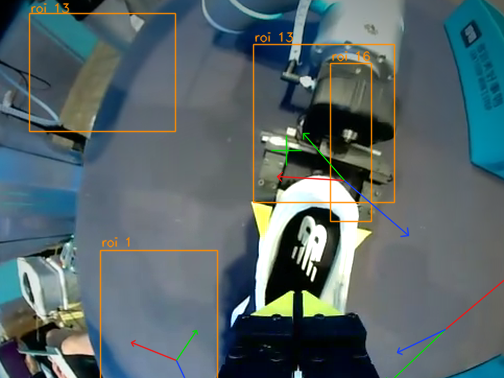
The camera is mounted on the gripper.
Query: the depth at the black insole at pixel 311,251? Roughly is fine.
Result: 20 cm
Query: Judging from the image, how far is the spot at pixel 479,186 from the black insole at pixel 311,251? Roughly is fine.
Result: 31 cm
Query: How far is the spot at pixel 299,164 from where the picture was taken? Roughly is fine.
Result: 25 cm
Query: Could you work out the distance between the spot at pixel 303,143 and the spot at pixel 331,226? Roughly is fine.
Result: 8 cm
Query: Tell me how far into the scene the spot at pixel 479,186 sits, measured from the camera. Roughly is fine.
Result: 21 cm
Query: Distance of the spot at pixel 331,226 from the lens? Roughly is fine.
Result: 19 cm
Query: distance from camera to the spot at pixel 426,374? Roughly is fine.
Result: 18 cm
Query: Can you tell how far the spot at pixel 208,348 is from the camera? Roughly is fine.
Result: 24 cm
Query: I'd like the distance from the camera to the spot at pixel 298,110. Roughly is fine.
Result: 26 cm
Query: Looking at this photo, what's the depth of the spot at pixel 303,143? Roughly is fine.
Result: 20 cm
